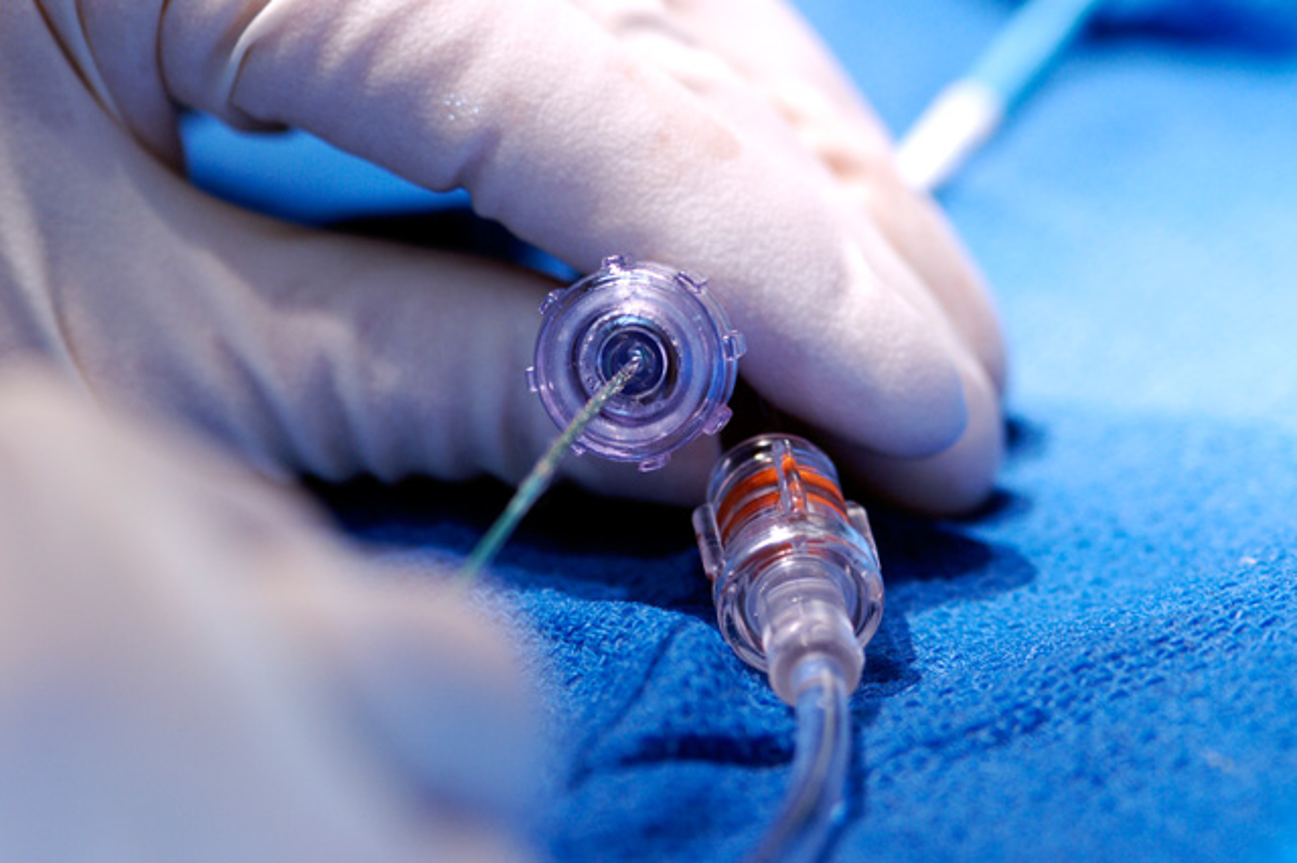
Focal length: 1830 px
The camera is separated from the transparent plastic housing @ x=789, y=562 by 4 inches.
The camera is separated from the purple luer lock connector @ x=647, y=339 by 4 inches.
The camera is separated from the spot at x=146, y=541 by 3 inches.
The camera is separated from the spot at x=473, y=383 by 5 inches.
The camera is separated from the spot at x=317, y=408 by 5 inches.
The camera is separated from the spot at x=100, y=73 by 5 inches.
